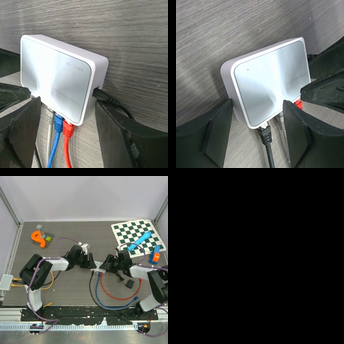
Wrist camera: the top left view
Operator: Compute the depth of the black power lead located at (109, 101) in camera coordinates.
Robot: About 131 millimetres
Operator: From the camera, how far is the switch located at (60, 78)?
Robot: About 141 millimetres
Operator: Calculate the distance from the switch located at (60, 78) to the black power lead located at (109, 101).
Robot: About 49 millimetres
